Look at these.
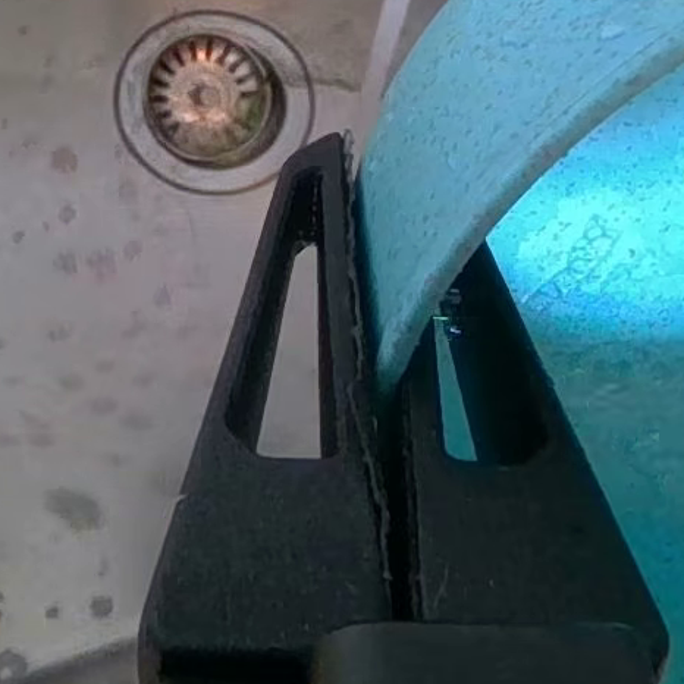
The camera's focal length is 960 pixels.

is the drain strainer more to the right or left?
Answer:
left
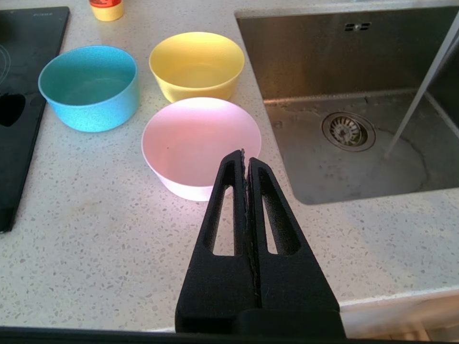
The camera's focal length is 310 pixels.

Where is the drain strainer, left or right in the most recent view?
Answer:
right
